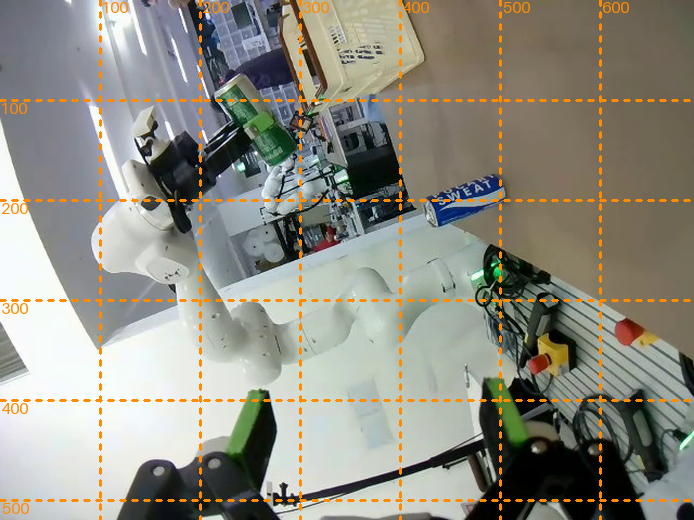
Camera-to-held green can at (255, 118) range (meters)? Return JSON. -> {"answer_m": 0.49}
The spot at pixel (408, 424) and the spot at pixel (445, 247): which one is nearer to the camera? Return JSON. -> {"answer": "spot at pixel (445, 247)"}
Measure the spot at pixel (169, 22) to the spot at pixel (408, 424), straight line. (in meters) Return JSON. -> {"answer_m": 6.27}
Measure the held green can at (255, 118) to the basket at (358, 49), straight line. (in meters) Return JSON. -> {"answer_m": 0.29}
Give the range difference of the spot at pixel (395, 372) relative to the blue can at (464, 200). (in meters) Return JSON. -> {"answer_m": 1.66}
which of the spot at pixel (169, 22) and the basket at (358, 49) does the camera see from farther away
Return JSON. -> {"answer": "spot at pixel (169, 22)"}
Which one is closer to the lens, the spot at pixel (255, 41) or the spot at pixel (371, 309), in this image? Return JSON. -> {"answer": "spot at pixel (371, 309)"}
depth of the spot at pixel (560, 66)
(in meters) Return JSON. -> {"answer_m": 0.35}
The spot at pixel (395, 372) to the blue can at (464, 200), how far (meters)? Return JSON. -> {"answer_m": 1.81}
